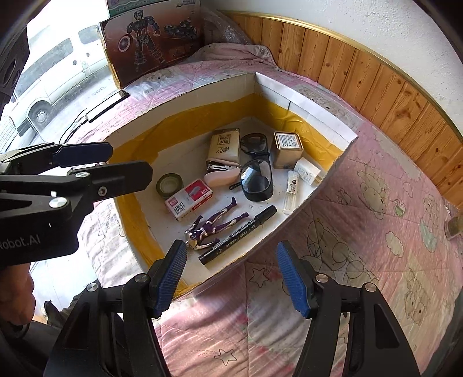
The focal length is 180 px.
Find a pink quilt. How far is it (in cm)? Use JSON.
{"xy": [373, 224], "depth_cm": 26.2}
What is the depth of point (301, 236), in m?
0.258
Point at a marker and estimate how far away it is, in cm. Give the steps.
Position in the image: (259, 219)
Opposite edges: (200, 261), (275, 208)
Apparent size = sqrt((275 - 200)^2 + (261 - 208)^2) = 92 px
Real size: about 13.6 cm
Distance from the camera = focal length * real size / apparent size = 180 * 13.6 / 92 = 26.6 cm
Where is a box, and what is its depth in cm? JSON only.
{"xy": [171, 136], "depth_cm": 28.0}
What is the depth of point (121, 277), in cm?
21.9
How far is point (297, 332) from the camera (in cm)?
18.6
